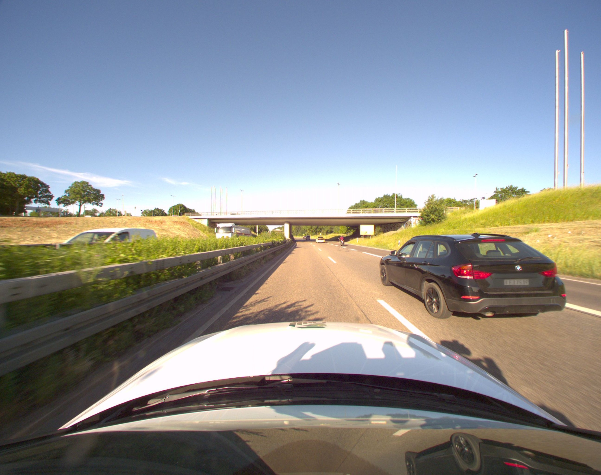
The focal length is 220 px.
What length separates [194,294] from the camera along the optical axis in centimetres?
503

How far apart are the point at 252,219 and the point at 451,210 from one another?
45874 millimetres

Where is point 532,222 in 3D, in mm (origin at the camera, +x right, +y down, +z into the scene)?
(21600, -1326, 21351)

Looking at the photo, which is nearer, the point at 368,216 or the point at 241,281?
the point at 241,281

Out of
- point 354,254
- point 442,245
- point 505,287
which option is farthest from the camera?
point 354,254

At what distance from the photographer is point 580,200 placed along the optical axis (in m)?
20.6

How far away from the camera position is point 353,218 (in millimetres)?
50886

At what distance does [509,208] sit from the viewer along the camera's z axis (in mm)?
26035

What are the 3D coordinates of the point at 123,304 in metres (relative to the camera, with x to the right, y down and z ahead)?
(-2.43, 0.90, 3.01)

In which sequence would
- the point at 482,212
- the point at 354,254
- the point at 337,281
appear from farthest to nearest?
the point at 482,212
the point at 354,254
the point at 337,281

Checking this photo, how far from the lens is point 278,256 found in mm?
17857

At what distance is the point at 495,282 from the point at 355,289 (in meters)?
3.60

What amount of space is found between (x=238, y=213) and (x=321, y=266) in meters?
52.9

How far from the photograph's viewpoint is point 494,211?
90.5 feet

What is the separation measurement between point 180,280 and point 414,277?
4835 mm

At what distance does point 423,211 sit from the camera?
39.3 meters

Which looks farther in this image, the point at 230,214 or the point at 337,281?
the point at 230,214

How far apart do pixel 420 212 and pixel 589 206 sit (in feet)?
80.7

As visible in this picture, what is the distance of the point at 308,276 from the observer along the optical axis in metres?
8.38

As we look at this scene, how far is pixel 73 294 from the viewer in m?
2.94

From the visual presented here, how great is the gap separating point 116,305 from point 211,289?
296 cm

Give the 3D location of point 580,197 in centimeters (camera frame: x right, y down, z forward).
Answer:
(2570, -354, 2098)

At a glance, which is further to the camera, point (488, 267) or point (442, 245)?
point (442, 245)
